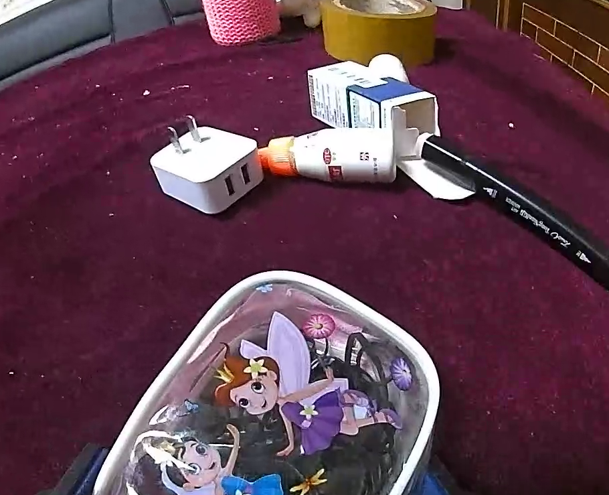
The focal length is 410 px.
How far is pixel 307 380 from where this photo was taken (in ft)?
0.327

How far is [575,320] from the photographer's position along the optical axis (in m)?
0.147

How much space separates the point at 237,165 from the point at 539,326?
0.494ft

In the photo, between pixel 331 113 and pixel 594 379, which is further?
pixel 331 113

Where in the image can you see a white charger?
[208, 173]

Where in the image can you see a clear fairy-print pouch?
(262, 463)

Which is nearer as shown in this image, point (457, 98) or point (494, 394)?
point (494, 394)

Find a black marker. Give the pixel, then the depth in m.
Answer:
(543,225), 0.173 m

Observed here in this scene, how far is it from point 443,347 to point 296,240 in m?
0.079

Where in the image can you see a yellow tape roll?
[379, 24]

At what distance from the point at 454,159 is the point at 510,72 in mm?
218

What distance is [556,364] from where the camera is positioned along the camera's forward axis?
0.133 m

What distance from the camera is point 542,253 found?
0.572ft

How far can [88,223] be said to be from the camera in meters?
0.209

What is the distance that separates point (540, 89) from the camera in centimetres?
30.5

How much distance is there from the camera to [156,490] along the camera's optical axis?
0.079m

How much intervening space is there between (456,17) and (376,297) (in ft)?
1.607

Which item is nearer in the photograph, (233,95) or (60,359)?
(60,359)

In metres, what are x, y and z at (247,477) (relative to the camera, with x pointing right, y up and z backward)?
(-0.012, -0.052, -0.082)

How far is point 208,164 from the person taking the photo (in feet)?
0.629

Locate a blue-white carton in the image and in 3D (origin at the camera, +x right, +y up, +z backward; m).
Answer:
[369,100], at (0.036, 0.079, -0.209)

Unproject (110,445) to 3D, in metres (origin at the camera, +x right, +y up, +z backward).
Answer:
(-0.067, -0.066, -0.119)

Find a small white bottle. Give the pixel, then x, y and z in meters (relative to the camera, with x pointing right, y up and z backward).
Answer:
(342, 158), at (0.019, 0.043, -0.196)
